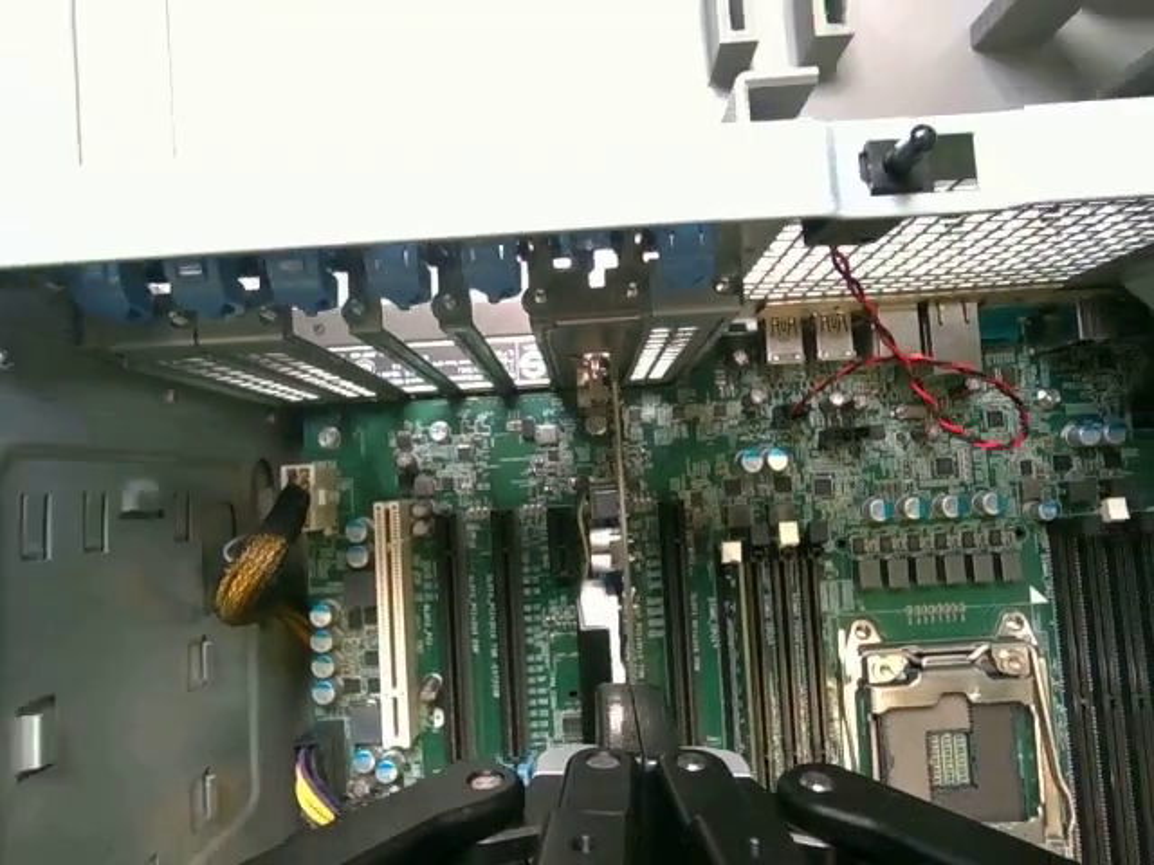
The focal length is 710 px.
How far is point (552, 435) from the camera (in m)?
0.27
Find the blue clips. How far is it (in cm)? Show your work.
Location: (379, 271)
Opposite edges: (368, 281), (427, 272)
Span in the image = √((427 - 368)² + (281 - 272)²) = 60 px
Real span ≈ 1.2 cm
Distance = focal length × real span / span in the image = 710 × 1.2 / 60 = 14.2 cm
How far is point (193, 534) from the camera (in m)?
0.20
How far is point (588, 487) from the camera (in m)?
0.27
